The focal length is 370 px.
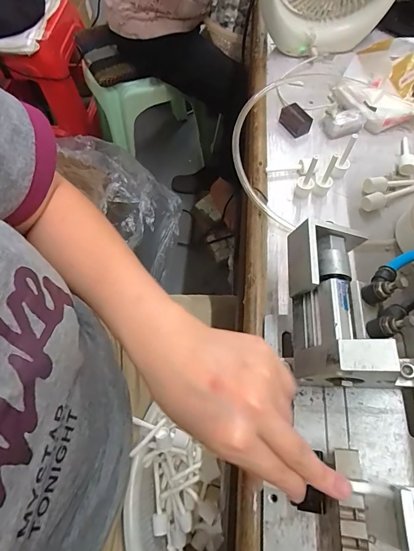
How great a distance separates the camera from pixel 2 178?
9.85 inches

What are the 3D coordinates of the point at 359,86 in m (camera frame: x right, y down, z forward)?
(0.199, -0.249, 0.449)

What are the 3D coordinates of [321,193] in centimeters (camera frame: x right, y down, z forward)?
(13.6, -10.0, 42.4)

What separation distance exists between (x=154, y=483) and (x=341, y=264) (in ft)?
1.240

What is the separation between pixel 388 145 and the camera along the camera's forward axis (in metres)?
0.460

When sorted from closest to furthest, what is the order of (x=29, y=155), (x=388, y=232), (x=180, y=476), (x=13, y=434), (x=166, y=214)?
(x=13, y=434) → (x=29, y=155) → (x=388, y=232) → (x=180, y=476) → (x=166, y=214)

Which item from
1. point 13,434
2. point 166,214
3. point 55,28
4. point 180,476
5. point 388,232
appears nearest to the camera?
point 13,434

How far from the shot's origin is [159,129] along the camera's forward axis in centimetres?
148.8

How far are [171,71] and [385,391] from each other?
0.833 m

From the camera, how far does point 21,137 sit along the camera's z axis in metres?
0.262

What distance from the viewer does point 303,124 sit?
450mm

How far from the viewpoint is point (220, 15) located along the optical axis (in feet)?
2.842

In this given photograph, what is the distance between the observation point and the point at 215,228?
1.174 meters

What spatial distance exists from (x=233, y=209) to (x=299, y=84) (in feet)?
2.066

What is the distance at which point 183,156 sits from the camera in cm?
138.5

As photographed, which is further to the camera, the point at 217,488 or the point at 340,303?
the point at 217,488

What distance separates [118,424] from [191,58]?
0.792m

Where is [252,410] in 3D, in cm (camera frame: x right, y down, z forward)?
(2.5, 7.3, 21.3)

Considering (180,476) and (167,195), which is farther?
(167,195)

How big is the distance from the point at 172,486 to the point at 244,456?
325 mm

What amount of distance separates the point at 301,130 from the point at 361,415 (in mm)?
336

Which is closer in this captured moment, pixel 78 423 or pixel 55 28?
pixel 78 423

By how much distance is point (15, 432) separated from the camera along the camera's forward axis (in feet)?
0.688
